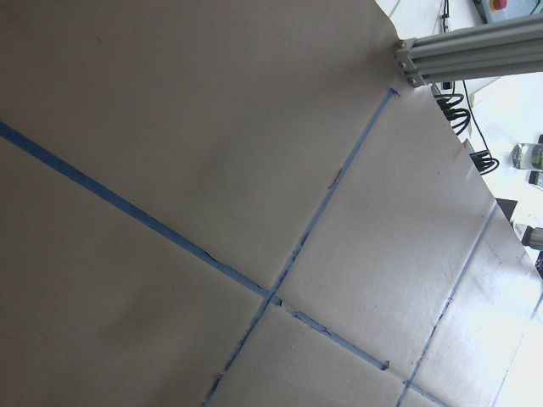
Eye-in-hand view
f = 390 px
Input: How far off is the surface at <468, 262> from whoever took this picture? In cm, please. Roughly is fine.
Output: 77cm from the camera.
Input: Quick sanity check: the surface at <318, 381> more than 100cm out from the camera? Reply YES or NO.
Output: NO
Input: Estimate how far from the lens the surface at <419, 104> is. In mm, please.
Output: Roughly 606mm.
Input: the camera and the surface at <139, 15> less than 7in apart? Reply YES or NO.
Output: NO
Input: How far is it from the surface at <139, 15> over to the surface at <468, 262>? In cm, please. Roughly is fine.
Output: Close to 71cm.
